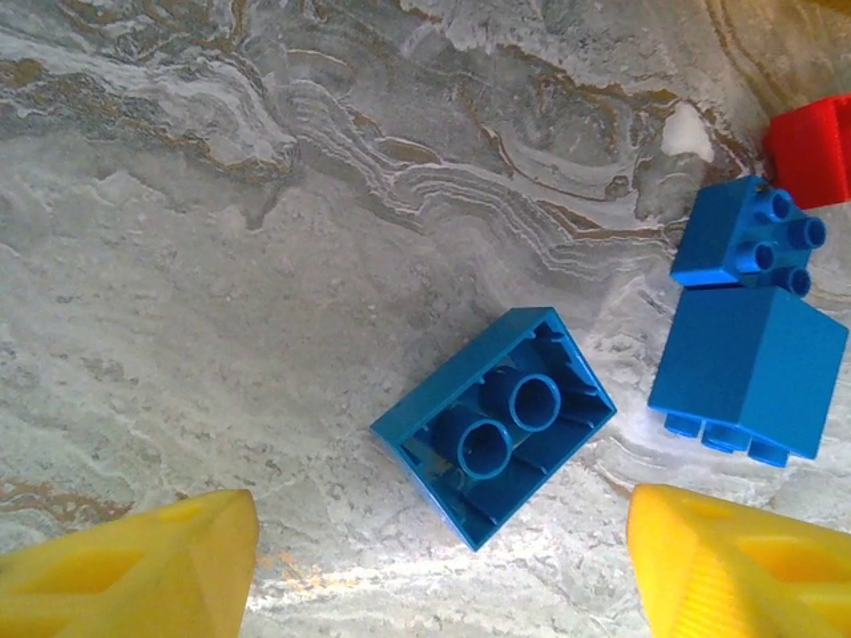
Q: Sorting the blue brick near (x=749, y=235) and the blue lego near (x=507, y=411) by pixel row counted from the top, smallest first, which ends up first in the list: the blue brick near (x=749, y=235) or the blue lego near (x=507, y=411)? Answer in JSON.
A: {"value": "the blue brick"}
Q: Would a rightward swipe starting at the blue lego near (x=507, y=411), as seen by the camera, head toward the red lego near (x=807, y=140)? Answer in JSON.
A: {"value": "yes"}
Q: If a tool sweeps the blue brick near (x=749, y=235) leftward in the camera image, does the blue brick near (x=749, y=235) get closer to the blue lego near (x=507, y=411)? Answer in JSON.
A: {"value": "yes"}
Q: With pixel columns counted from the left edge, is the blue brick near (x=749, y=235)'s column minus the centre column positive or negative? Answer in JSON.
A: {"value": "positive"}
Q: Cropping in from just one edge, from which edge, top or bottom, would the blue lego near (x=507, y=411) survive longer than the blue brick near (x=749, y=235)? Answer in JSON.
A: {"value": "top"}
Q: Suppose another picture is butted against this photo's left edge. Is the red lego near (x=807, y=140) nearer that shared border than the opposite edge? Answer in JSON.
A: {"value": "no"}
